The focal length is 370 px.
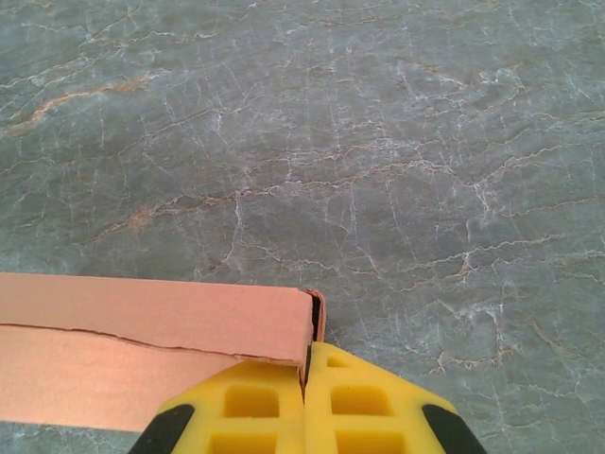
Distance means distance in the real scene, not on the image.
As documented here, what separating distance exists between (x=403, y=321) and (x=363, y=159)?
0.10 metres

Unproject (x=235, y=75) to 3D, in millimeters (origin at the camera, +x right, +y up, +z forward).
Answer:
(-49, 103, 256)

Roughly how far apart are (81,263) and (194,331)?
171 millimetres

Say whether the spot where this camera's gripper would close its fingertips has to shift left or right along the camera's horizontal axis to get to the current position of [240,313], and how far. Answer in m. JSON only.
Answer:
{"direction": "left", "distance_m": 0.017}

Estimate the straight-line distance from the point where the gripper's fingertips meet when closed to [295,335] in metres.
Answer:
0.01

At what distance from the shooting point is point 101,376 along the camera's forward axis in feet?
0.32

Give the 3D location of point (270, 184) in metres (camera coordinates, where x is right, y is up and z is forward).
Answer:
(-0.022, 0.024, 0.230)

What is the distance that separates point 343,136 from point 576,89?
0.16m

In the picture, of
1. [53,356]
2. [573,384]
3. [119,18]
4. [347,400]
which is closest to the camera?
[347,400]

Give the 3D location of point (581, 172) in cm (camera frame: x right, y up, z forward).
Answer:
(16.8, 3.1, 22.2)

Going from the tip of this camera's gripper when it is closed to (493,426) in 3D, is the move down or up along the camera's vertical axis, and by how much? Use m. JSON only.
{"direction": "down", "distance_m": 0.067}

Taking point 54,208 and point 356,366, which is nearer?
point 356,366

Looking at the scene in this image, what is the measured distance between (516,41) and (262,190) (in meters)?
0.20

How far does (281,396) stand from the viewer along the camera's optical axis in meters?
0.07

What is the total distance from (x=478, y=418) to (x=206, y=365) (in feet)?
0.53

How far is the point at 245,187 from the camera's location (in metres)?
0.23

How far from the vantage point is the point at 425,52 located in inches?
9.98

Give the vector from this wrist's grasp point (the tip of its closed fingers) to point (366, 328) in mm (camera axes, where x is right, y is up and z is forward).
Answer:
(33, -22, 109)

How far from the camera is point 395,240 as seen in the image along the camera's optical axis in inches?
8.50

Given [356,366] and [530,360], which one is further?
[530,360]

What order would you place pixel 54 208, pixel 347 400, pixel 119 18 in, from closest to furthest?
pixel 347 400 < pixel 54 208 < pixel 119 18

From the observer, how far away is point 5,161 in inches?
9.63

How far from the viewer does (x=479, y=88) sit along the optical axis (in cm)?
24.3

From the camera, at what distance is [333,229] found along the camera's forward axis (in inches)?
8.66

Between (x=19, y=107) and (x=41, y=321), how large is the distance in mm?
236

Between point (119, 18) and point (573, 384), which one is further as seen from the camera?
point (119, 18)

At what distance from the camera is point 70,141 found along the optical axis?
0.25 m
